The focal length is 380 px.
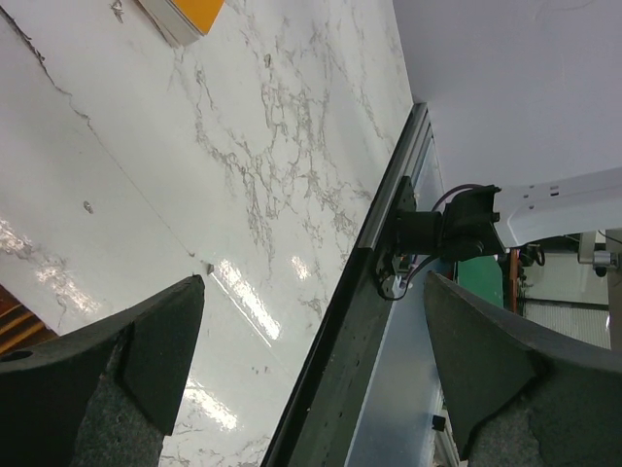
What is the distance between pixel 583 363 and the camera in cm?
6.3

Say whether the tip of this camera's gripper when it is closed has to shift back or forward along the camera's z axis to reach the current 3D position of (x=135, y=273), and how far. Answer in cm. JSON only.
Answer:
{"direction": "forward", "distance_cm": 5.7}

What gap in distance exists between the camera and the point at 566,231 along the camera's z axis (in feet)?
1.41

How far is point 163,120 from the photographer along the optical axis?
22.0 centimetres

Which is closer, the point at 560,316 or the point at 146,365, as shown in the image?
the point at 146,365

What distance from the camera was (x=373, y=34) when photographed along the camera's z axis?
1.634ft

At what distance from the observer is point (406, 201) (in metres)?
0.59

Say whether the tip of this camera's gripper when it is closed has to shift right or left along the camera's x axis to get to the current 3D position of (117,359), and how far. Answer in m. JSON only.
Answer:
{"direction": "left", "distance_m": 0.043}

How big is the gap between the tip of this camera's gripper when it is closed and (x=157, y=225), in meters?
0.12

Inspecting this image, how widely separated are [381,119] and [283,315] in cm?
32.4

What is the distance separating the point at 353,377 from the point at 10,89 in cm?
40.7

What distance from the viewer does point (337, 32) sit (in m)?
0.41

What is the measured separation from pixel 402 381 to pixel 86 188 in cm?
56.0

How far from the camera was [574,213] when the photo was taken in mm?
410

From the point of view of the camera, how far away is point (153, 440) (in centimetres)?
10.3

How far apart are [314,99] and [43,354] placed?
33.6 cm

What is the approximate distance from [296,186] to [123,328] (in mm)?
262

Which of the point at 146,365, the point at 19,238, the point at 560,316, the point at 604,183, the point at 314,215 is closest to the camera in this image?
the point at 146,365

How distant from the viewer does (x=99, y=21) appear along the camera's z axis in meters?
0.19

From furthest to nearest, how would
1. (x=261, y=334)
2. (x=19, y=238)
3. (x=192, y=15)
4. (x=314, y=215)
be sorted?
(x=314, y=215), (x=261, y=334), (x=192, y=15), (x=19, y=238)

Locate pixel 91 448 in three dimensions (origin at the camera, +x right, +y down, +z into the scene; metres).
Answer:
(-0.046, 0.043, 0.076)

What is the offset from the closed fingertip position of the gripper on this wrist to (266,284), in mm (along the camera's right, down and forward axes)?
(-39, 21, 159)

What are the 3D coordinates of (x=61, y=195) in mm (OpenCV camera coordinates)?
(-117, -18, 173)

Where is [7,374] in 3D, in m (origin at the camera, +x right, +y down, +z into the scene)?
(-0.046, 0.021, 0.056)

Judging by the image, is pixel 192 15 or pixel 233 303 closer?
pixel 192 15

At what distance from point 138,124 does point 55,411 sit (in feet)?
0.57

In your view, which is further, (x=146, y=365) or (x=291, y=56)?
(x=291, y=56)
